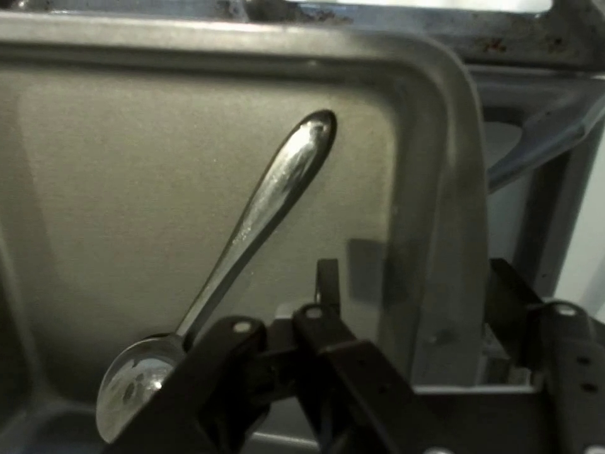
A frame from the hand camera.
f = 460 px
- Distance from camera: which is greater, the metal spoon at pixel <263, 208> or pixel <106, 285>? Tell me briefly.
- Looks like pixel <106, 285>.
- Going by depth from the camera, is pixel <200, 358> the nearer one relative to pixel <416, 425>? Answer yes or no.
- No
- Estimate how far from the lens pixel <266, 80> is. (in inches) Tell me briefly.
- Close to 6 inches.
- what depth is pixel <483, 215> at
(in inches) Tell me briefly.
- Around 5 inches.
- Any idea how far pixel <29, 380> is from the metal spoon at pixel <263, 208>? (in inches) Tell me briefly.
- About 7 inches.
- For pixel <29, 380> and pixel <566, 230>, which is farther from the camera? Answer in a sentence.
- It's pixel <29, 380>.
